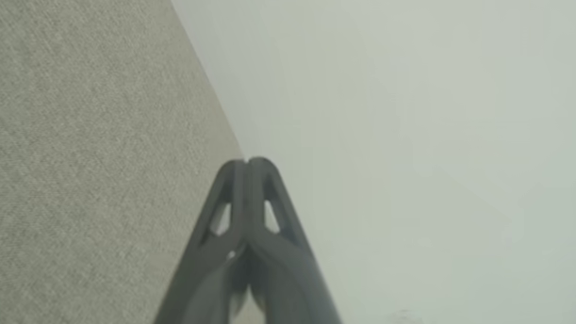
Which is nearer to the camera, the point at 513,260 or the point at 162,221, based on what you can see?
the point at 162,221

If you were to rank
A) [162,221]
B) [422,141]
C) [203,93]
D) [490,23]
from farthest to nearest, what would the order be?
[422,141] > [490,23] > [203,93] > [162,221]

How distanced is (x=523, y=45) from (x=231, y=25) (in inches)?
15.16

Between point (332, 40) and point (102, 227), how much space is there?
0.452m

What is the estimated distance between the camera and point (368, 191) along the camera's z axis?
2.538 feet

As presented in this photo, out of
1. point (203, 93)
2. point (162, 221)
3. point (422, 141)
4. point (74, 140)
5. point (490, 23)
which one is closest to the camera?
point (74, 140)

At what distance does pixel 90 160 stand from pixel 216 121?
7.81 inches

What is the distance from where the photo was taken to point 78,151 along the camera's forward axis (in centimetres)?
22.7

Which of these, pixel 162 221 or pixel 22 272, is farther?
pixel 162 221

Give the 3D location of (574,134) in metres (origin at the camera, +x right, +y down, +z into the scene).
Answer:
(0.423, -0.042, 0.694)

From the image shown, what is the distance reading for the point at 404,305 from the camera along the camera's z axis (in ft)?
3.166

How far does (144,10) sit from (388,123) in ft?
1.443

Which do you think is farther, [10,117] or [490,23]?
[490,23]

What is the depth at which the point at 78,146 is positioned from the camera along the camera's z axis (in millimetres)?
227

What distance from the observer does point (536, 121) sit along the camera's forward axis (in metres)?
0.681

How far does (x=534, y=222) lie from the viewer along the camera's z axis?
0.810 meters

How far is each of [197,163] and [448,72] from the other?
420mm

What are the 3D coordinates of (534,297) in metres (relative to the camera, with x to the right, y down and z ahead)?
(0.485, 0.265, 0.935)

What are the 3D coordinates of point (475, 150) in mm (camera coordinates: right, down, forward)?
(285, -19, 716)

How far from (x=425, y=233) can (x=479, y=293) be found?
215 mm

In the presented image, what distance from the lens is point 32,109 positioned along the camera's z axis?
202mm

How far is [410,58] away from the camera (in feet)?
2.053

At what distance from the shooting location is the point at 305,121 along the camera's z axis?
0.692 m
